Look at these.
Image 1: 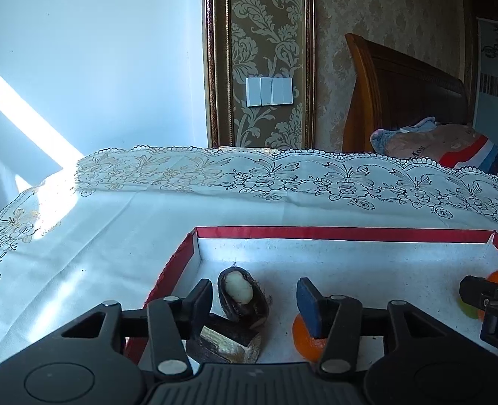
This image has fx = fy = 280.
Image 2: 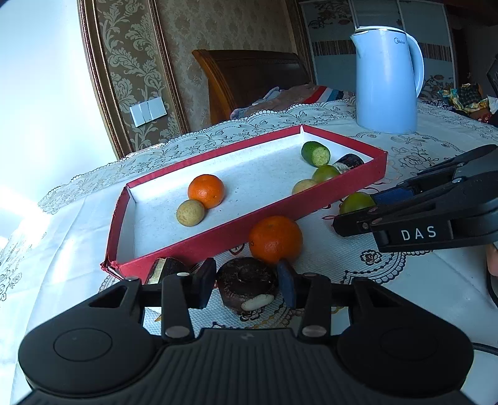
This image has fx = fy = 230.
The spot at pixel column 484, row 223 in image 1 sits 28.7cm from the camera.
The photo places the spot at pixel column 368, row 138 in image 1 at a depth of 104.4cm.
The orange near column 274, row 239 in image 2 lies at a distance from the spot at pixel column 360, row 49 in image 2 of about 44.7cm.
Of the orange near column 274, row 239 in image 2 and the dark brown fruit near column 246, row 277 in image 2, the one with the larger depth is the orange.
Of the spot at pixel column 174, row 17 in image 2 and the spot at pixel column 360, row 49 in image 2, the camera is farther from the spot at pixel column 174, row 17 in image 2.
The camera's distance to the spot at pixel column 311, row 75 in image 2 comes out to 297.3cm.
